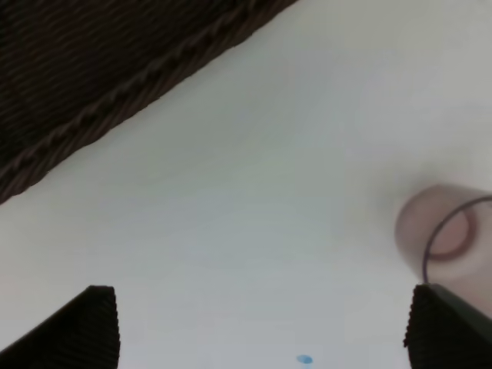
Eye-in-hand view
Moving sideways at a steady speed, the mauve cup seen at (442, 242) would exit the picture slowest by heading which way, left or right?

left

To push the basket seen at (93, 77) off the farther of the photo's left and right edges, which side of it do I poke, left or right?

left

